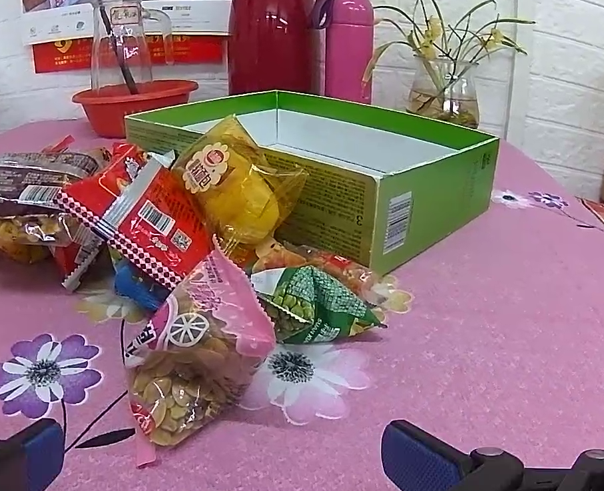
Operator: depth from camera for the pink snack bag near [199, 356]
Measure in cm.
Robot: 17.8 centimetres from the camera.
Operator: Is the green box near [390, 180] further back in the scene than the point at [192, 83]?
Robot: no
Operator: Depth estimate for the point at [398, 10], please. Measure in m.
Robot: Somewhere near 0.657 metres.
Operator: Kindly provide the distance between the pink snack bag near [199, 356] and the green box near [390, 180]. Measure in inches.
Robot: About 6.3 inches.
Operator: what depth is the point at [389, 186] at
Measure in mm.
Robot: Approximately 287 millimetres.
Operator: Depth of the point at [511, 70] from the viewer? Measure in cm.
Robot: Roughly 73.8 centimetres from the viewpoint.
